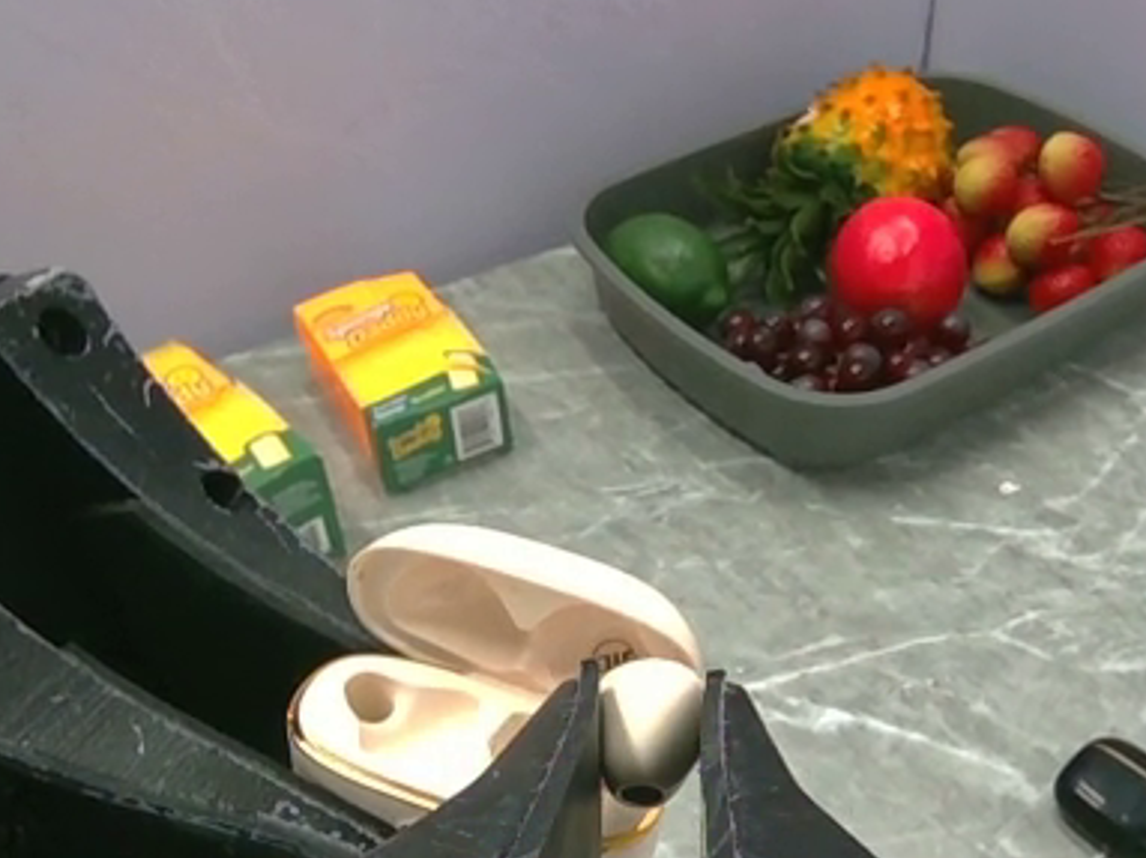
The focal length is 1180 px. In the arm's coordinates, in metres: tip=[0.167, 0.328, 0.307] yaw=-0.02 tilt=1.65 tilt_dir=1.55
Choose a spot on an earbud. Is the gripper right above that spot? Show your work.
Earbud: pixel (653, 695)
Spot straight below the gripper: (649, 712)
Offset right in the image: about 0.001 m
Offset up in the image: about -0.002 m
Image right, in the arm's axes = (cos(yaw), sin(yaw)) = (cos(-0.02), sin(-0.02)) = (1.000, -0.020)
Image up, in the arm's axes = (-sin(yaw), cos(yaw)) = (0.020, 1.000)
Move = offset right * image right + offset up * image up = 0.001 * (1.000, -0.020) + (-0.002) * (0.020, 1.000) = (0.001, -0.002) m
Goal = tip + move = (0.167, 0.328) + (0.001, -0.002) = (0.168, 0.326) m
Distance to move = sqrt(0.001^2 + (-0.002)^2) = 0.002 m
Lined up (within 0.02 m)? 0.002 < 0.02, so yes
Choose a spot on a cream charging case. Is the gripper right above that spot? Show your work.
Cream charging case: pixel (495, 617)
Spot straight below the gripper: (649, 712)
Offset right in the image: about -0.023 m
Offset up in the image: about 0.021 m
Image right, in the arm's axes = (cos(yaw), sin(yaw)) = (cos(-0.02), sin(-0.02)) = (1.000, -0.020)
Image up, in the arm's axes = (-sin(yaw), cos(yaw)) = (0.020, 1.000)
Move = offset right * image right + offset up * image up = -0.023 * (1.000, -0.020) + 0.021 * (0.020, 1.000) = (-0.023, 0.021) m
Goal = tip + move = (0.167, 0.328) + (-0.023, 0.021) = (0.144, 0.349) m
Distance to move = sqrt((-0.023)^2 + 0.021^2) = 0.031 m
Lined up (within 0.02 m)? 0.031 >= 0.02, so no
